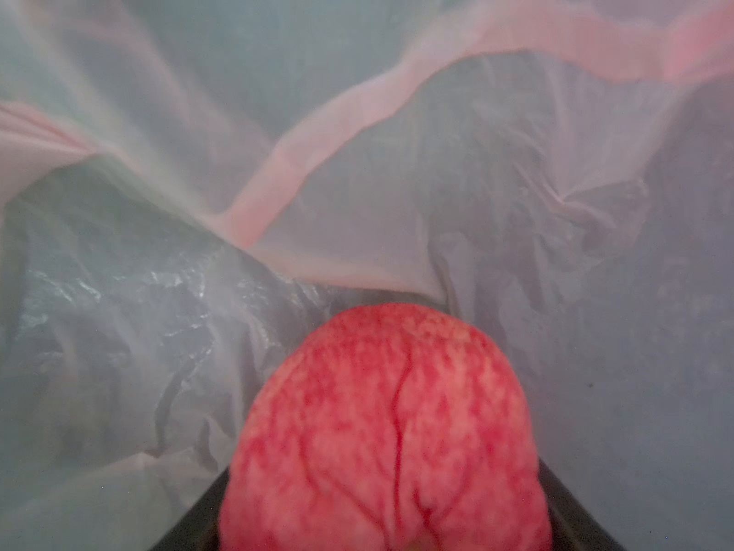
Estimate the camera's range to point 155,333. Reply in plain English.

Looks like 10.1 cm.

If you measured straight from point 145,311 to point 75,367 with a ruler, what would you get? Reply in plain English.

About 2.7 cm, straight-line.

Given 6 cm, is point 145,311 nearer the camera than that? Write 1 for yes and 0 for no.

0

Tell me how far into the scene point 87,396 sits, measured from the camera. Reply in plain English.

Roughly 10.0 cm.

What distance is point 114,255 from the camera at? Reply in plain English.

That's 10.1 cm.

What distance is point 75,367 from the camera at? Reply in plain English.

Depth: 10.0 cm.

